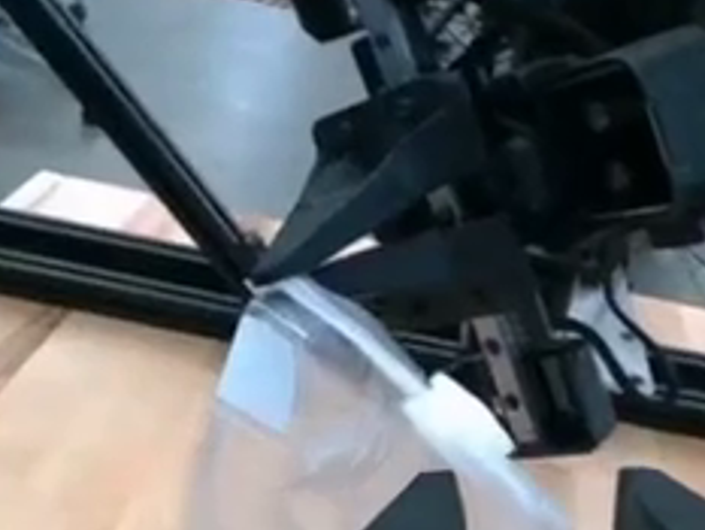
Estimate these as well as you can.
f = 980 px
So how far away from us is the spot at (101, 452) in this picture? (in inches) 18.9 in, roughly.
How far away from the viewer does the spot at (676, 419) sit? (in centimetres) Depth: 56.7 cm.
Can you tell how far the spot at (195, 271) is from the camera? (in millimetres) Roughly 622 mm.
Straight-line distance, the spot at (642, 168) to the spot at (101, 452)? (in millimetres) The distance is about 311 mm.
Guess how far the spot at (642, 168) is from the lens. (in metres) About 0.277 m.
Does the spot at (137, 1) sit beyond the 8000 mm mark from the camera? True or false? false
